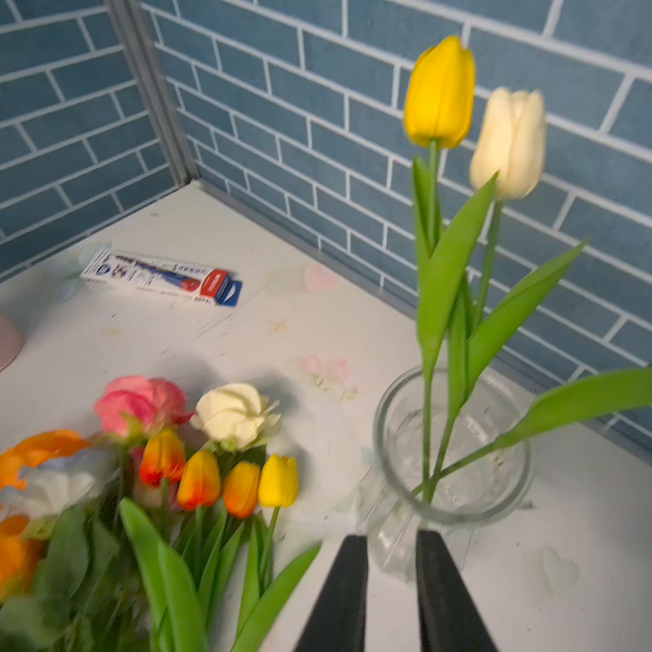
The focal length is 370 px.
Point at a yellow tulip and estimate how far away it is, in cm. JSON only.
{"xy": [440, 96], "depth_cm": 16.2}
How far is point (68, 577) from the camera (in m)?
0.26
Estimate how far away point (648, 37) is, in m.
0.23
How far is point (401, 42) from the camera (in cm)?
33.1
